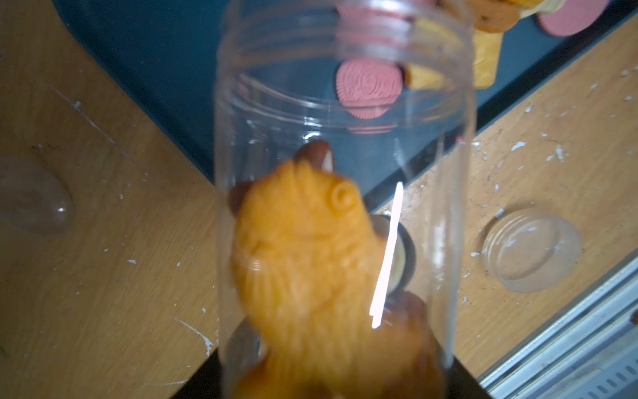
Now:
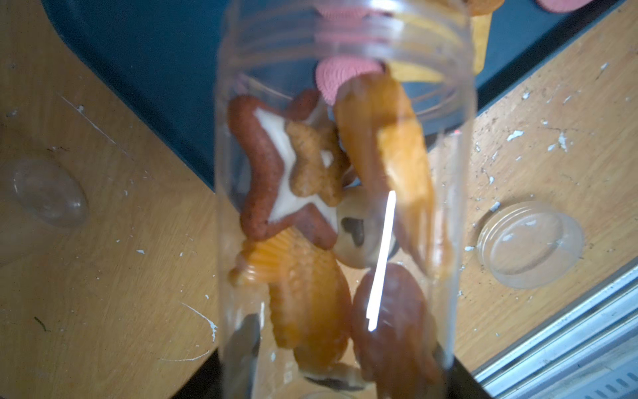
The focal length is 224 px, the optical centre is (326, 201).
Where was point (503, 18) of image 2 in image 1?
[512, 38]
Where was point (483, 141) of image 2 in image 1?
[490, 150]
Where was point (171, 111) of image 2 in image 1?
[181, 110]
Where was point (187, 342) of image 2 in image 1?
[177, 363]
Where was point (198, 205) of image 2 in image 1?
[203, 210]
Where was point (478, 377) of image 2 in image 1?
[481, 384]
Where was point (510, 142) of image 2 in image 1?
[513, 152]
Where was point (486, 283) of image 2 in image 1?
[490, 289]
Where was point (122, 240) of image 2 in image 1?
[111, 249]
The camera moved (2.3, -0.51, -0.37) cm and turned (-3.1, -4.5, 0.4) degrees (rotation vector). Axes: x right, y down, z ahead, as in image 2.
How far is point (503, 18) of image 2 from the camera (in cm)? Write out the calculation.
Same point in image 1: (512, 38)
Lens distortion: small, but non-square pixels can throw off triangulation
Depth ≈ 12.5 cm
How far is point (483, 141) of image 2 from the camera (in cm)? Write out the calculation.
Same point in image 1: (490, 150)
Lens distortion: small
Corrected for the turn = (490, 150) rotated by (3.1, 4.5, -0.4) degrees = (521, 132)
Parallax in x = 521 − 483 = 38 px
Pixels from centre = 521 − 326 = 195 px
Depth = (focal length × move right − pixels from centre × move ahead) / parallax = (224 × 2.3 − 195 × (-0.37)) / 38 = (515.2 − (-72.15)) / 38 = 587.35 / 38 = 15.5 cm
